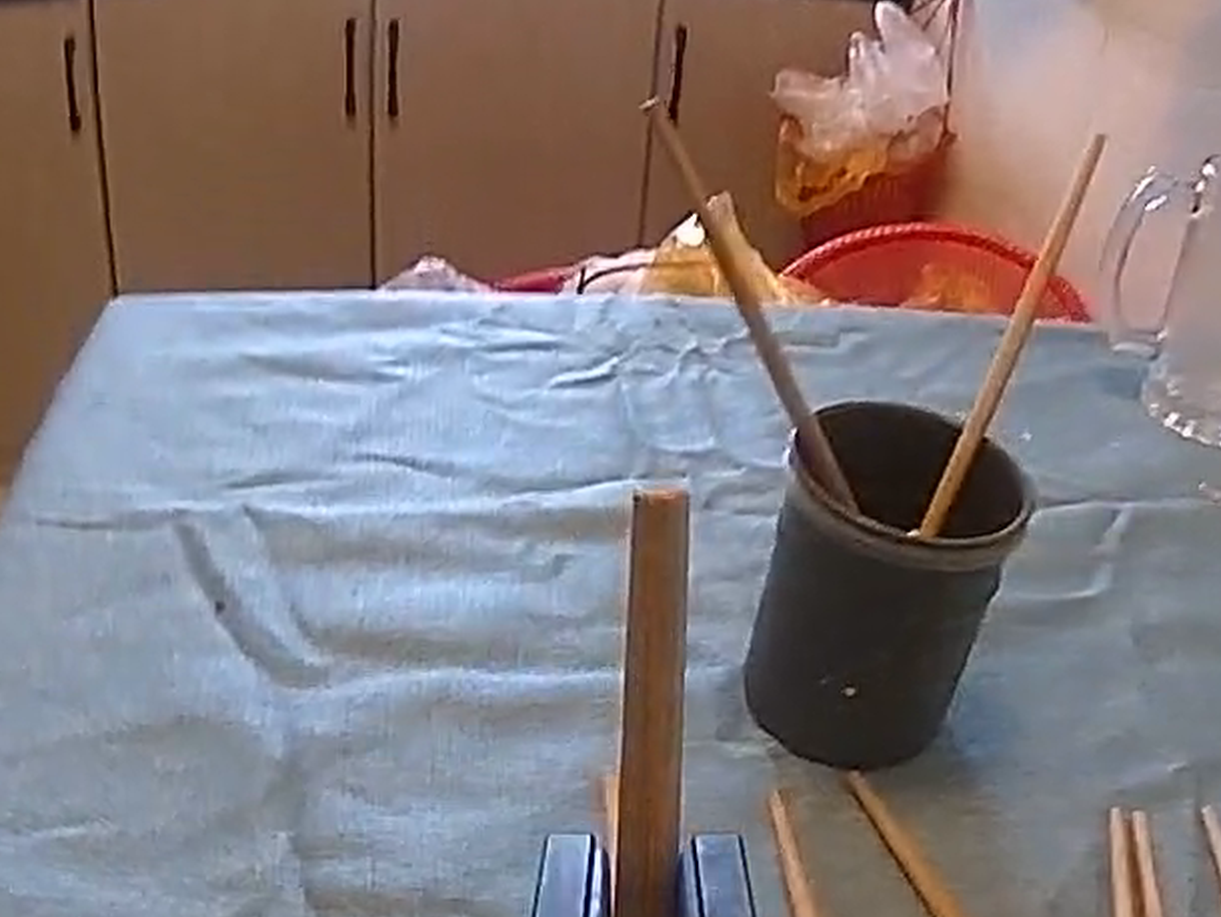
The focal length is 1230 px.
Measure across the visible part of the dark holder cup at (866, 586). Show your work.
Real size ≈ 12.6 cm
Edges: (796, 753), (939, 415)
Size in pixels = √((939 - 796)² + (753 - 415)²) = 367 px
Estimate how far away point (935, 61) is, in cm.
132.2
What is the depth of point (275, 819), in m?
0.37
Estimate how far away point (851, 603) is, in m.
0.38
